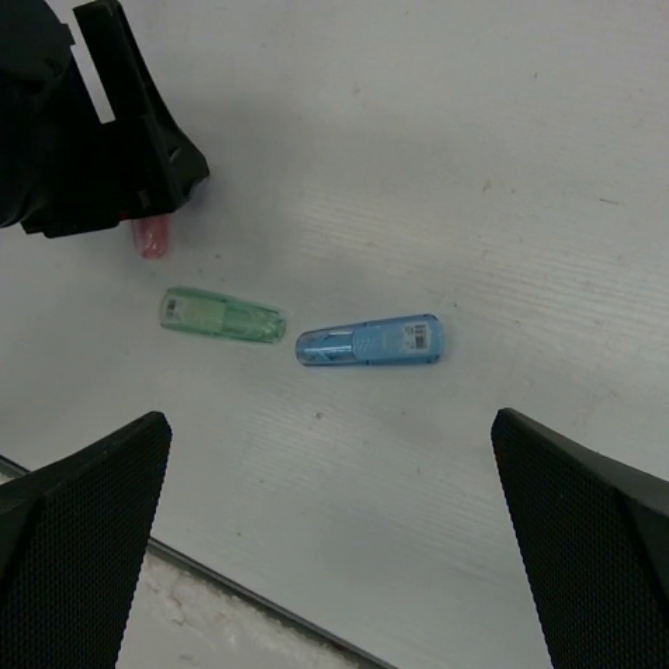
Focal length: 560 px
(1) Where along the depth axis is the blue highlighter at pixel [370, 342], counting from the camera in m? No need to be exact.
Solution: 0.31
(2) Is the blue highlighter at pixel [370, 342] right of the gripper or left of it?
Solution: right
